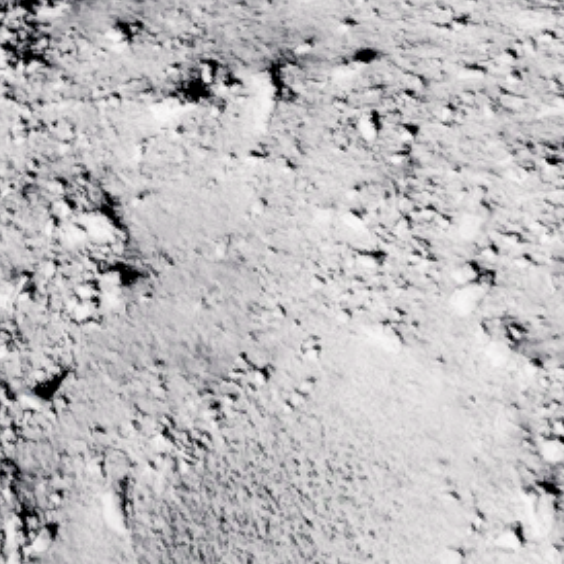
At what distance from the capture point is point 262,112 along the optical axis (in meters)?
1.64

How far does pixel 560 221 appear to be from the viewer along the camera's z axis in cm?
118

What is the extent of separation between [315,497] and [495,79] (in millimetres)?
929

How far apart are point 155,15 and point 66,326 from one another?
0.94 meters

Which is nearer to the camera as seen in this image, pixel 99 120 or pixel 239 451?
pixel 239 451

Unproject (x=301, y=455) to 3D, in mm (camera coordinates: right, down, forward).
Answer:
(38, 322, 1178)

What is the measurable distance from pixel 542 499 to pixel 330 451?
0.38 meters

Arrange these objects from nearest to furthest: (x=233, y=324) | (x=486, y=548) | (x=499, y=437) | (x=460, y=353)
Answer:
1. (x=486, y=548)
2. (x=499, y=437)
3. (x=460, y=353)
4. (x=233, y=324)

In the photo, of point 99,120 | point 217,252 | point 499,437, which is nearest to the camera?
point 499,437

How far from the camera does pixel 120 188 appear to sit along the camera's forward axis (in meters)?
1.72

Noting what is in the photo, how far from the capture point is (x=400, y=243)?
1306 mm

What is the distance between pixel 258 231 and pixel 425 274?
401mm

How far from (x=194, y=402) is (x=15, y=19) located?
1.55 m

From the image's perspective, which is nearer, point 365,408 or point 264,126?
point 365,408

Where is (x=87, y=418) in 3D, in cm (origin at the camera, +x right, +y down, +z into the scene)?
(-40, 30, 143)

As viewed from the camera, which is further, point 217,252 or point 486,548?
point 217,252

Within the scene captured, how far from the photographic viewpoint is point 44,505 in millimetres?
1369

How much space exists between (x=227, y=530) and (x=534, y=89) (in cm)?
105

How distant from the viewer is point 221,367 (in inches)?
53.0

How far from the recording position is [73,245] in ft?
5.56

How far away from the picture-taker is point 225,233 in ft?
4.96

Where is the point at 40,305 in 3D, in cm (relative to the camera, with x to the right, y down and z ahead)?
(-56, 7, 165)

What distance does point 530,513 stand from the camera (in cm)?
96
